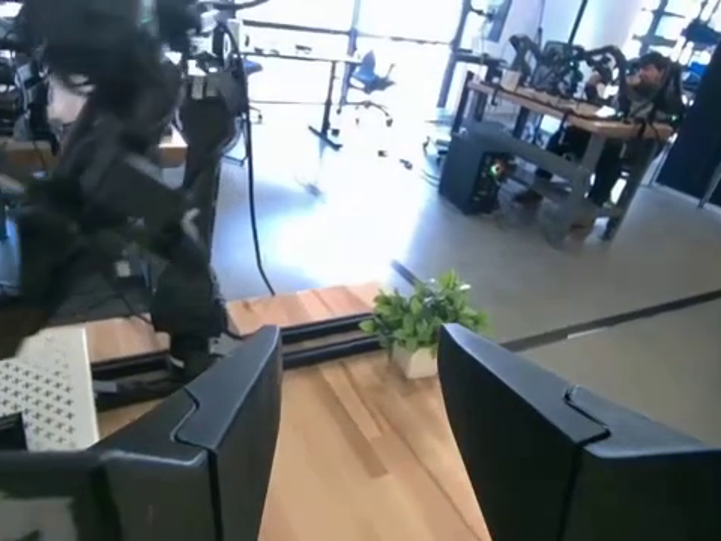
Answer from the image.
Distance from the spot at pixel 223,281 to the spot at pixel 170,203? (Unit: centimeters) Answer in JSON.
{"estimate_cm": 219.6}
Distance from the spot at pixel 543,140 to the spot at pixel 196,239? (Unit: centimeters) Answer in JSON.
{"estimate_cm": 361.9}
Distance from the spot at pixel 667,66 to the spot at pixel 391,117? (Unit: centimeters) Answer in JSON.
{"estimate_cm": 259.8}
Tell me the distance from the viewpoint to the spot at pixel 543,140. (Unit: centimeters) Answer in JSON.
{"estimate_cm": 370.5}
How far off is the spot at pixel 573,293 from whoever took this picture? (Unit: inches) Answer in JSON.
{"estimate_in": 116.5}
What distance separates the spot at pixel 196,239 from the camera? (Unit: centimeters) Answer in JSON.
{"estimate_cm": 56.2}
